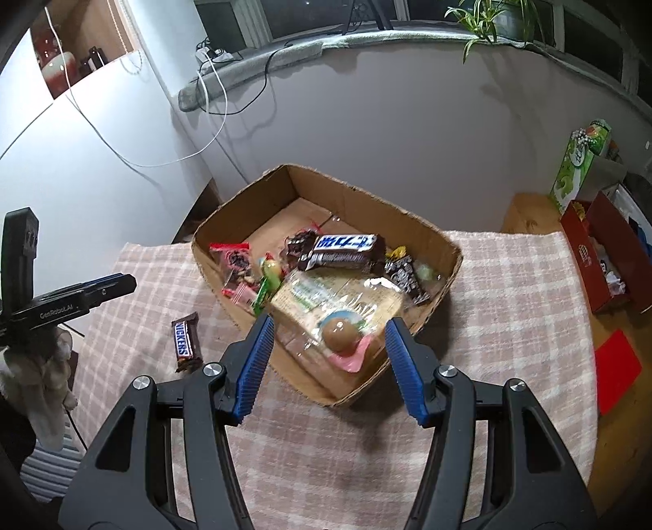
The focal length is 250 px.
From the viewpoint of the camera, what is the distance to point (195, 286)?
315 mm

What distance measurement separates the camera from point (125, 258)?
0.402 meters

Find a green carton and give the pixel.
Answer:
[579,163]

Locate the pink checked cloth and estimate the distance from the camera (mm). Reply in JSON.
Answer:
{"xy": [509, 294], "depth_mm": 213}

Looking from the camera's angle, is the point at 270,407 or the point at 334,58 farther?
the point at 334,58

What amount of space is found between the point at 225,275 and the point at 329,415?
0.586 ft

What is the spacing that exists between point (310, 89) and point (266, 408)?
0.609 metres

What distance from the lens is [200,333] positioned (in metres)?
0.271

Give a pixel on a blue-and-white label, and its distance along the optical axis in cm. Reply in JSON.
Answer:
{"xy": [345, 242], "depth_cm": 21.9}

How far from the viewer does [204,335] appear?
26.8 cm

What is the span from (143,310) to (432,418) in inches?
16.23

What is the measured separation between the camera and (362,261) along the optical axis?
20.7cm

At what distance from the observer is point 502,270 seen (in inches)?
9.06

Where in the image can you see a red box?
(607, 253)

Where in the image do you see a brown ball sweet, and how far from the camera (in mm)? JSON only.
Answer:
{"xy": [340, 330], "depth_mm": 176}

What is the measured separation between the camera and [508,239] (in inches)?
9.78

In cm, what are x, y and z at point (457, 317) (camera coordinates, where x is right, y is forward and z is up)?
(12.6, 21.8, -5.9)

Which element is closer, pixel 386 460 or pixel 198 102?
pixel 386 460

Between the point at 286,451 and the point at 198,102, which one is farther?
the point at 198,102

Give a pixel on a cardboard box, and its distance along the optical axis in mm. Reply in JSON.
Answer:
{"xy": [436, 241], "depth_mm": 210}

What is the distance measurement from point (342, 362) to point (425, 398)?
0.371 feet

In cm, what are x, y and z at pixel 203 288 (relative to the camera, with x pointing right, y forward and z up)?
(-16.8, 31.0, -4.1)

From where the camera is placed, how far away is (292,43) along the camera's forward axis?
48.3 cm
